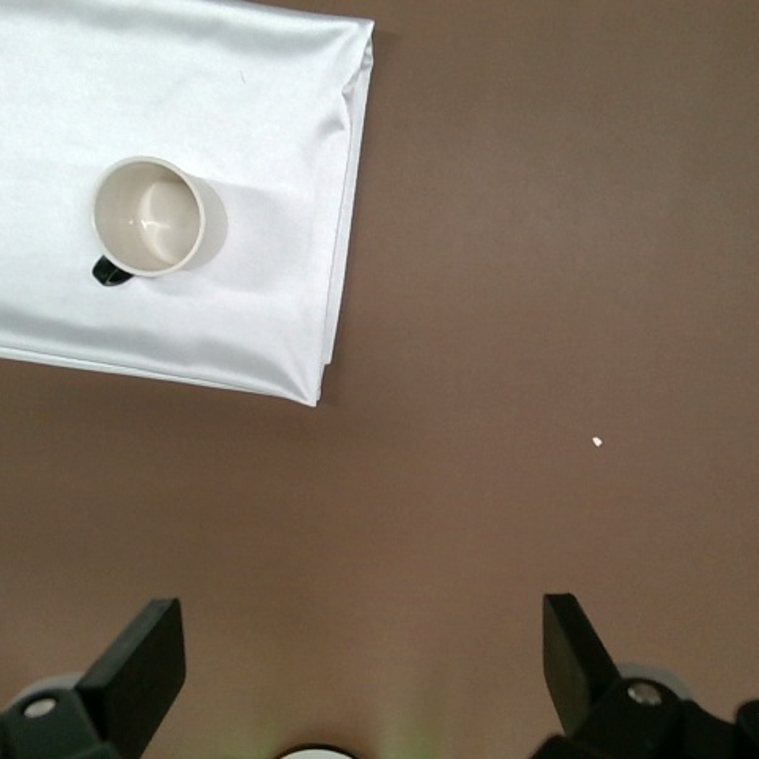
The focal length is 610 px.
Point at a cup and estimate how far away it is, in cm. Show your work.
Pixel: (157, 214)
Endpoints: (94, 221), (226, 221)
Apparent size = 226 - 94 = 132 px
True size ~ 11.3 cm
Distance from the camera = focal length * true size / apparent size = 610 * 11.3 / 132 = 52.2 cm
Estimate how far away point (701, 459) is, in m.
0.61
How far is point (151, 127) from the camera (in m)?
0.55
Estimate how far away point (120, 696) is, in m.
0.12
